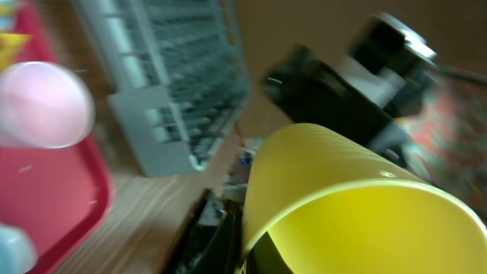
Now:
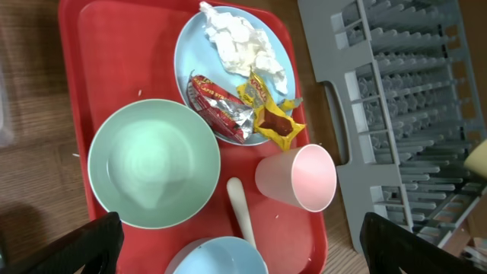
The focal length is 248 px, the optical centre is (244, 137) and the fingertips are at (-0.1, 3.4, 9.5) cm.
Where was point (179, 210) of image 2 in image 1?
out of view
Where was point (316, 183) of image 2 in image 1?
[55, 112]
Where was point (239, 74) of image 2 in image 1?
out of view
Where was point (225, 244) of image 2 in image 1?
out of view
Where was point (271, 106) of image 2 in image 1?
out of view
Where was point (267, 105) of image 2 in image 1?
out of view
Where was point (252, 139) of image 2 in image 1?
out of view
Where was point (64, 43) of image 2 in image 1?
out of view
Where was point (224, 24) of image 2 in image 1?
out of view
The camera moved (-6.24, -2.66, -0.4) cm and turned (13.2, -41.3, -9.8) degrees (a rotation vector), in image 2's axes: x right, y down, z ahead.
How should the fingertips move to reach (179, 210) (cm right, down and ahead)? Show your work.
In image 1: out of view, so can't triangulate
Estimated depth ≈ 25.4 cm
Right of the camera = (x − centre x) × depth / focal length = (179 − 244) × 25.4 / 248 = -6.7 cm
Down from the camera = (y − centre y) × depth / focal length = (210 − 137) × 25.4 / 248 = 7.5 cm
Offset = (right, down, depth) − fingertips = (-6.7, 7.5, 25.4) − (-0.1, 3.4, 9.5) = (-6.6, 4.1, 15.9) cm
Would the fingertips close on that exact spot? no
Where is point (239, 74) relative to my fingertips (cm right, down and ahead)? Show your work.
In image 1: out of view, so can't triangulate
Estimated depth ≈ 32.2 cm
Right of the camera = (x − centre x) × depth / focal length = (239 − 244) × 32.2 / 248 = -0.6 cm
Down from the camera = (y − centre y) × depth / focal length = (74 − 137) × 32.2 / 248 = -8.2 cm
Offset = (right, down, depth) − fingertips = (-0.6, -8.2, 32.2) − (-0.1, 3.4, 9.5) = (-0.5, -11.6, 22.7) cm
Would the fingertips close on that exact spot? no
